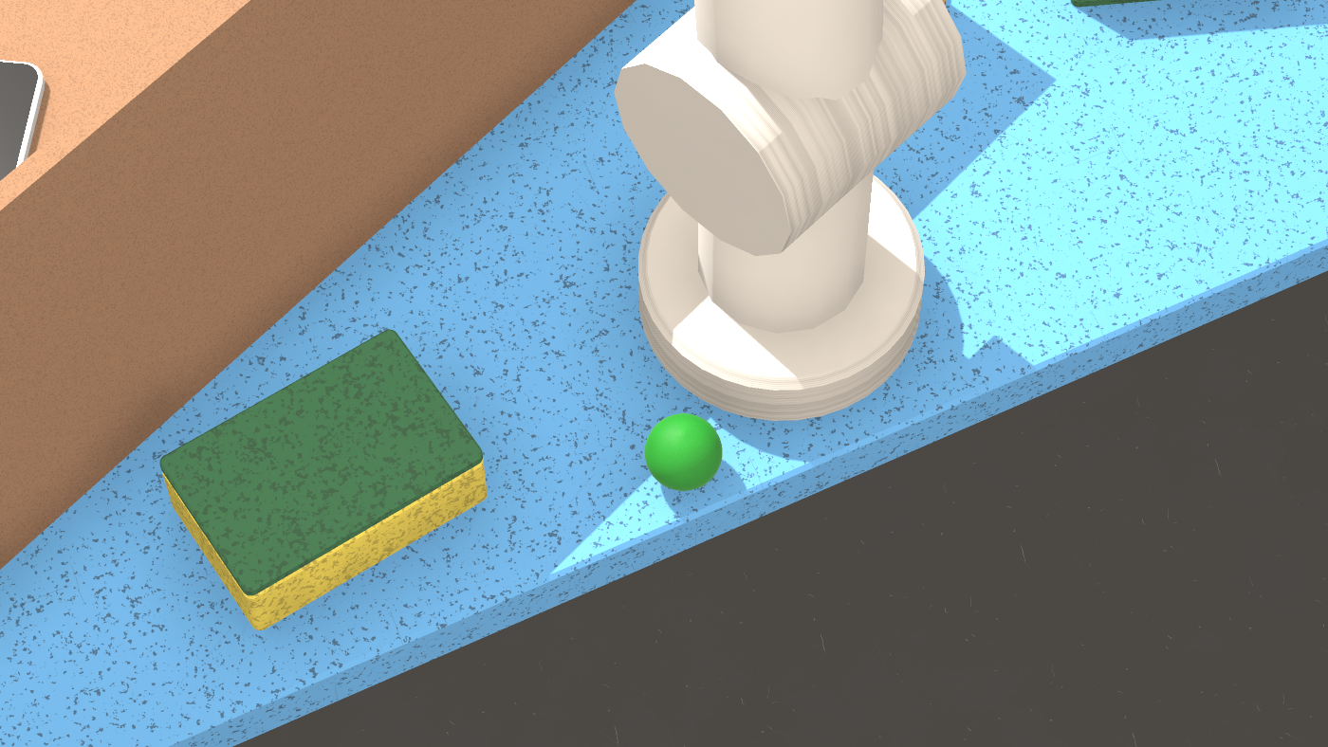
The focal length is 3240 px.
Q: distance between the sponge at (324, 479) and the ball at (683, 452)? Reply in plain English.
Answer: Straight line: 0.15 meters.
How long is the sponge at (324, 479), measured along its longest visible side? Reply in plain English.
Answer: Somewhere around 0.12 meters.
Verify: width of the ball > 0.07 meters?
Answer: Nope.
Tell me the width of the sponge at (324, 479) in the real world. Reply in plain English.
Answer: Roughly 0.08 meters.
